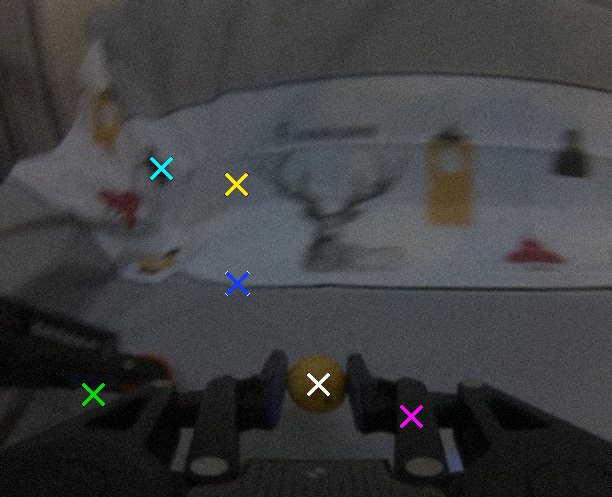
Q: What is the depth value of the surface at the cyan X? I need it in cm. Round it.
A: It's about 49 cm away.
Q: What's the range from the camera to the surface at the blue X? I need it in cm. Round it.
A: Approximately 39 cm.
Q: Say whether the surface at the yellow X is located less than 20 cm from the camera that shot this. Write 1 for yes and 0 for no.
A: 0
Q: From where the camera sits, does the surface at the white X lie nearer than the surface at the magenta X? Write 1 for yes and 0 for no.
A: 0
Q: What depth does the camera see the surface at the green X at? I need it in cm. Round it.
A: 28 cm.
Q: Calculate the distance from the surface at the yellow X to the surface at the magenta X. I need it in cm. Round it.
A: 47 cm
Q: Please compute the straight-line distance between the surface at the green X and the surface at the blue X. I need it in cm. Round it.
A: Roughly 19 cm.
